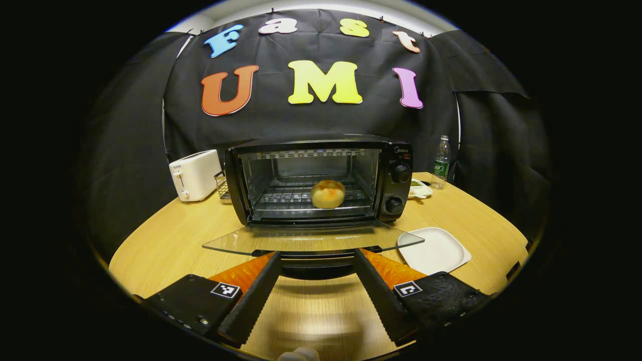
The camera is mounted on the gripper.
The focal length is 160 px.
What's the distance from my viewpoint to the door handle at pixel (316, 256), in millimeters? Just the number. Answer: 136
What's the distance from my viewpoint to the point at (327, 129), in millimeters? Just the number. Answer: 625
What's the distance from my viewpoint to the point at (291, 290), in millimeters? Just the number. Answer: 175
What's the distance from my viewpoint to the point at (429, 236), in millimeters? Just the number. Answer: 247
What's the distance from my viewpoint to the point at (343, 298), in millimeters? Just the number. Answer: 159
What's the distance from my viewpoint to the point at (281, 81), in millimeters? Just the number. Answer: 531
